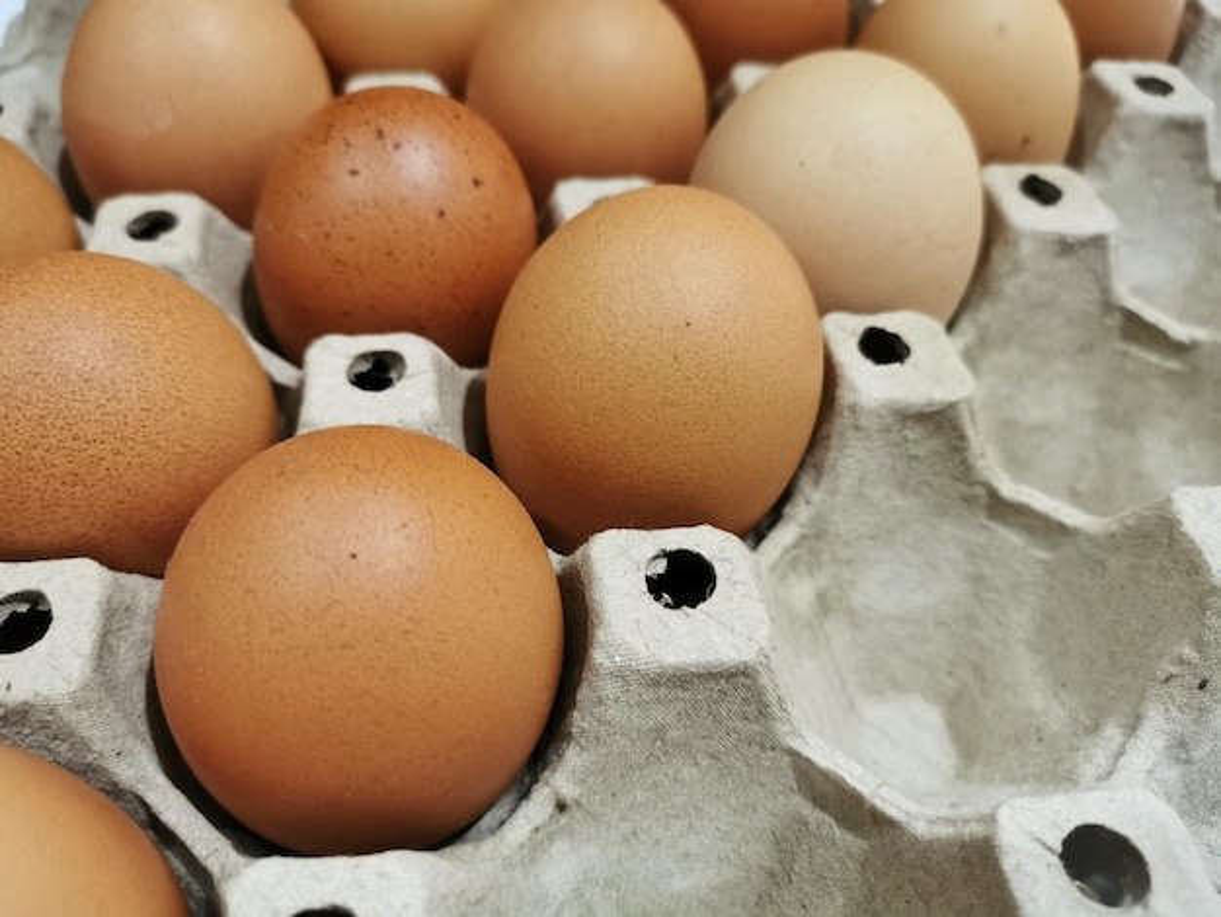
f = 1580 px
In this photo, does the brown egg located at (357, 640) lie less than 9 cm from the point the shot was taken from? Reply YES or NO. NO
